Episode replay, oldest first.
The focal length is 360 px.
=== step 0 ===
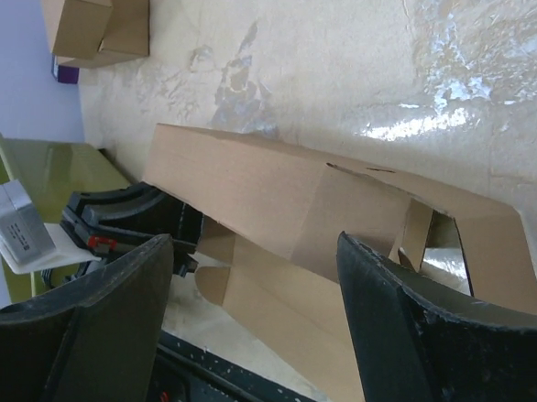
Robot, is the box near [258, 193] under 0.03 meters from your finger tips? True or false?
False.
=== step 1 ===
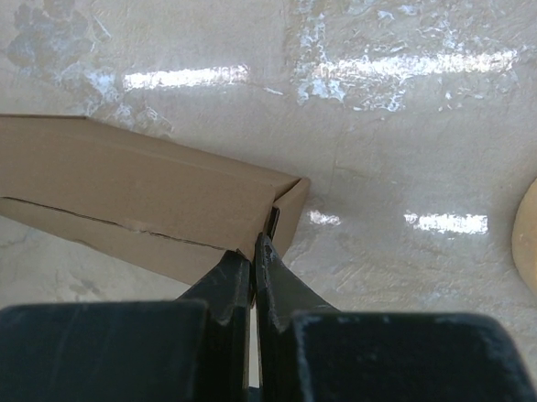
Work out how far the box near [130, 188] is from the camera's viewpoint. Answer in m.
0.158 meters.
